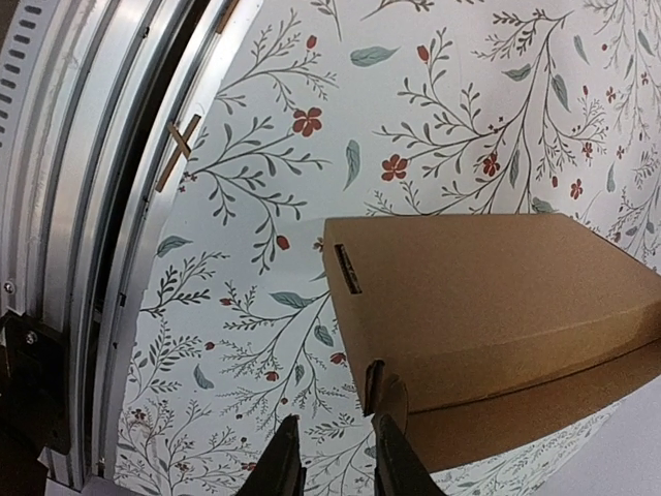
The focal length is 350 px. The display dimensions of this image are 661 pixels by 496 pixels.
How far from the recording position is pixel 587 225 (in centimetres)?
26.2

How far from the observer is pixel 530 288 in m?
0.134

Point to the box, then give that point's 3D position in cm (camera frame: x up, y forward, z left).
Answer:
[485,301], at (-2.1, 12.6, -5.9)

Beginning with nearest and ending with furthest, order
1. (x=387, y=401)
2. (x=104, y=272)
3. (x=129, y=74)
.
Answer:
(x=387, y=401)
(x=129, y=74)
(x=104, y=272)

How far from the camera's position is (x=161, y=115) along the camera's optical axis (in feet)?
0.672

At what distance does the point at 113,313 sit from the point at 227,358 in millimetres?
107

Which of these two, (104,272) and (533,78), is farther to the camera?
(104,272)

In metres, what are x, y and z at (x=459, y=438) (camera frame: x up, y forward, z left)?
(-0.062, 0.097, -0.041)

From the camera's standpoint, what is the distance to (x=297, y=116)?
0.202 m

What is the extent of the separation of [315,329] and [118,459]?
0.985ft

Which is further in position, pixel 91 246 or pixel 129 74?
pixel 91 246

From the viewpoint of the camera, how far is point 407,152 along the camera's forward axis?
21.9 centimetres

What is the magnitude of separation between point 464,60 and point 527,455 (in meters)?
0.526

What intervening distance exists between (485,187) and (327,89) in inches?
5.12

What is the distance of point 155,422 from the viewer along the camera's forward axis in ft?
0.926

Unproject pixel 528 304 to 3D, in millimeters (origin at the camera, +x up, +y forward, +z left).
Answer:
(-23, 124, -78)

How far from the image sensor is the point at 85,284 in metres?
0.222

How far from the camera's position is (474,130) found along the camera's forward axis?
0.219 metres
